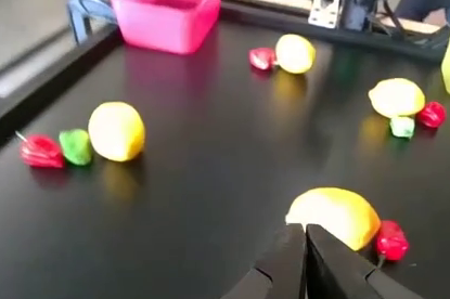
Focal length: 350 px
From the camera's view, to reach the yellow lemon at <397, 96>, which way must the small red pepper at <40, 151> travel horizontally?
right

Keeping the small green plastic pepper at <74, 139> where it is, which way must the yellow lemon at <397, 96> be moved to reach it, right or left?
left

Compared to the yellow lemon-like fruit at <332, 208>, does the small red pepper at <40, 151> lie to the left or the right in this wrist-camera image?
left

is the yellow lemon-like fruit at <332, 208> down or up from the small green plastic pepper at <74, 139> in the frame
down

